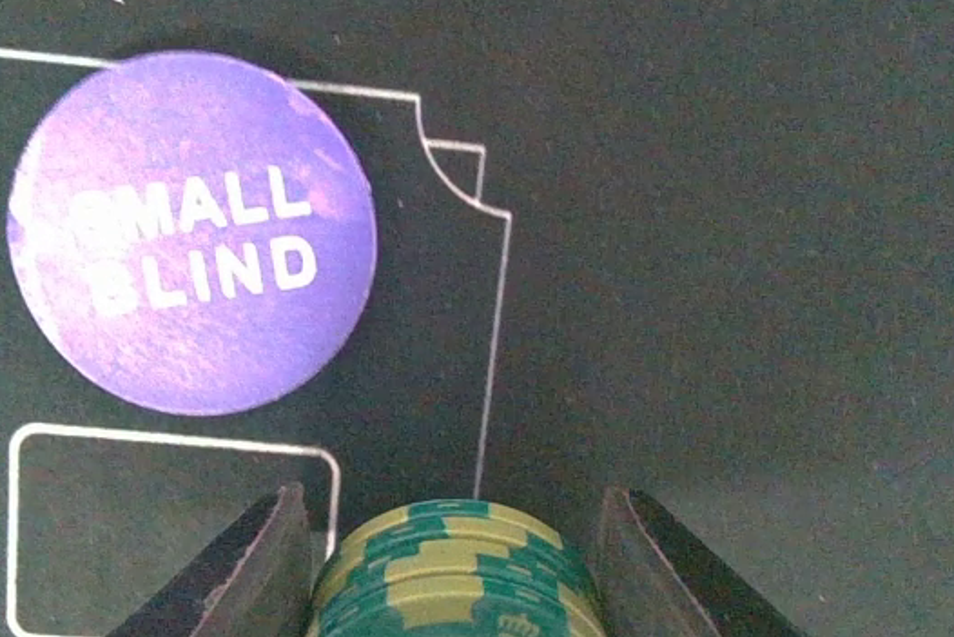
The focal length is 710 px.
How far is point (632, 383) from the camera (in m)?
0.102
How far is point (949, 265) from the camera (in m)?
0.102
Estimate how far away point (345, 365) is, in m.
0.100
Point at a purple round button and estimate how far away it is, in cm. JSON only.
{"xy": [193, 233], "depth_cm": 9.4}
